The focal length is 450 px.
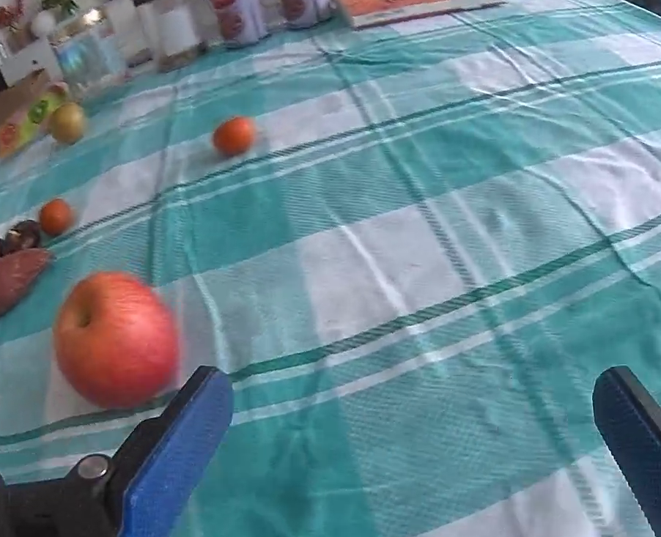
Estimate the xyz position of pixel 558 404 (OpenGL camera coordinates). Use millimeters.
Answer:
(92, -58, -164)

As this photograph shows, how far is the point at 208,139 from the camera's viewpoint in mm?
375

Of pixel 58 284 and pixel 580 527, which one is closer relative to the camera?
pixel 580 527

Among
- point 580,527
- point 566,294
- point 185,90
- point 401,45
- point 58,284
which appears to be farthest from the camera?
point 185,90

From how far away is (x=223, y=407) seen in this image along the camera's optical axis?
0.393 ft

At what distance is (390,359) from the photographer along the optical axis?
0.200 m

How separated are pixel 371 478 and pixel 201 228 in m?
0.196

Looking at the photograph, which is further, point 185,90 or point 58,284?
point 185,90

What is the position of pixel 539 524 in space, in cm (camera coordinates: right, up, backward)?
(7.3, -9.7, -13.5)

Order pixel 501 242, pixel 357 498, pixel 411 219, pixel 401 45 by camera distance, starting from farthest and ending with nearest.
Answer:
pixel 401 45 → pixel 411 219 → pixel 501 242 → pixel 357 498

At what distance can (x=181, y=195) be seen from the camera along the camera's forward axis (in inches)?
12.72

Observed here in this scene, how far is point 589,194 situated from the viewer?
237 millimetres

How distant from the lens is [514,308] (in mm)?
201

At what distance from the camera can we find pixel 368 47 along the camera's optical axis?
1.440 ft

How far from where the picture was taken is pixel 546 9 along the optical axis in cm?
44.8

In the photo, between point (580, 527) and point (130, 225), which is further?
point (130, 225)

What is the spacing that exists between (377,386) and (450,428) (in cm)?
3.8

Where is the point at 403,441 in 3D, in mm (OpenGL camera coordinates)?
(28, -71, -172)

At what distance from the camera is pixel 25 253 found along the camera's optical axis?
29.1 centimetres

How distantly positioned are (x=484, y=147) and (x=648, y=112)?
0.151 meters

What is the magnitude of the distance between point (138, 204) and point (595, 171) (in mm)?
333

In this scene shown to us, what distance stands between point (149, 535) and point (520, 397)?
0.152 meters

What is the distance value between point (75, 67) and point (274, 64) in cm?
29.2
